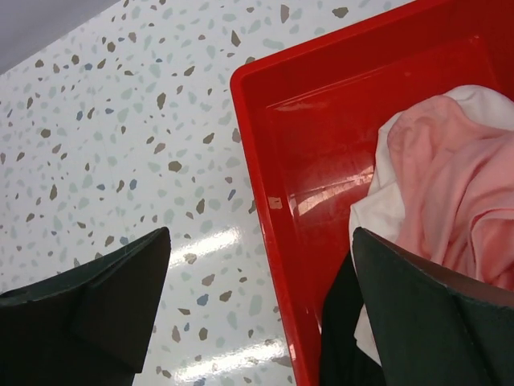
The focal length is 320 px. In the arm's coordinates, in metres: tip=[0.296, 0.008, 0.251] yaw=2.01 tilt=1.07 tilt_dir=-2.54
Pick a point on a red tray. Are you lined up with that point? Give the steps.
Red tray: pixel (313, 102)
Spot straight below the gripper: (320, 246)
Gap right in the image ≈ -0.002 m
Gap up in the image ≈ 0.174 m
Image right, in the arm's axes = (cos(yaw), sin(yaw)) = (cos(2.01), sin(2.01)) = (-0.425, 0.905)
Image up, in the arm's axes = (-sin(yaw), cos(yaw)) = (-0.905, -0.425)
Move = gap right · image right + gap up · image up = -0.002 · (-0.425, 0.905) + 0.174 · (-0.905, -0.425) = (-0.157, -0.076) m
Target = tip + move = (0.296, 0.008) + (-0.157, -0.076) = (0.139, -0.068) m
Distance to move = √((-0.157)² + (-0.076)²) = 0.174 m
Lined up (within 0.02 m)? 0.174 ≥ 0.02, so no
